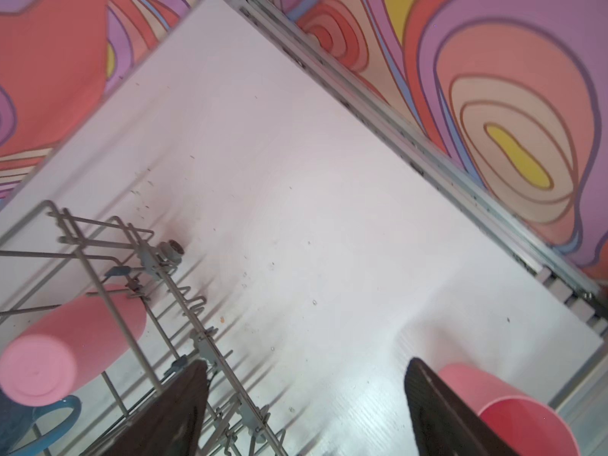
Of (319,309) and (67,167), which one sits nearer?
(319,309)

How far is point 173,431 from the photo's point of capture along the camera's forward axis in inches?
2.76

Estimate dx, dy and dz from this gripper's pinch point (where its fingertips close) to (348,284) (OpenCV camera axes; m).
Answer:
(0.059, 0.017, 0.234)

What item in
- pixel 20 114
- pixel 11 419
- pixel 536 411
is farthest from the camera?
pixel 20 114

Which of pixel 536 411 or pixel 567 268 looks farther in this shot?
pixel 567 268

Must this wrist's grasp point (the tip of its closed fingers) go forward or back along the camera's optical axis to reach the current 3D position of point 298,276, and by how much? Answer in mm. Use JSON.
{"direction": "forward", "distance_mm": 243}

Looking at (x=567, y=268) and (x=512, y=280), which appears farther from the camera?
(x=567, y=268)

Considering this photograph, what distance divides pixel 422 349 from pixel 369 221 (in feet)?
0.518

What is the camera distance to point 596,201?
252mm

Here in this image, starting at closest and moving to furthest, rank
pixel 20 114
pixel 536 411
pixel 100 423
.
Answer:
pixel 536 411 → pixel 100 423 → pixel 20 114

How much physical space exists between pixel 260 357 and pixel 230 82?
1.238 ft

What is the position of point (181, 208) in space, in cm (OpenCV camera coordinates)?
(-18.0, -2.7, 37.3)

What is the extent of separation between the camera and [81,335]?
220mm

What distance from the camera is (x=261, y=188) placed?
0.362 meters

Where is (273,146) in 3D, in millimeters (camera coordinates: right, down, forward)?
(-45, -110, 369)

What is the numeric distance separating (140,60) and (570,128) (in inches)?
23.25

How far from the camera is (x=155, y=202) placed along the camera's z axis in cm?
37.9

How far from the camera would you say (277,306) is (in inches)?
13.19

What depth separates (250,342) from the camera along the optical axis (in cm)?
33.3

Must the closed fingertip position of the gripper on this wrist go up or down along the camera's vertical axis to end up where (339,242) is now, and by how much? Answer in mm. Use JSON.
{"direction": "up", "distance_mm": 32}

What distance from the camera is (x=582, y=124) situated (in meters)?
0.212

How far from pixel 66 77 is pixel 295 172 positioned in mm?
386

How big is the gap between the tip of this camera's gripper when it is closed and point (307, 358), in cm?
24.9

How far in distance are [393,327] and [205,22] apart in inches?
20.42

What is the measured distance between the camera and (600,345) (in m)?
0.287

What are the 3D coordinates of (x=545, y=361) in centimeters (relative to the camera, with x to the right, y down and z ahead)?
(27.2, 14.1, 29.1)

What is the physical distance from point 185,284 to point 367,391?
269 mm
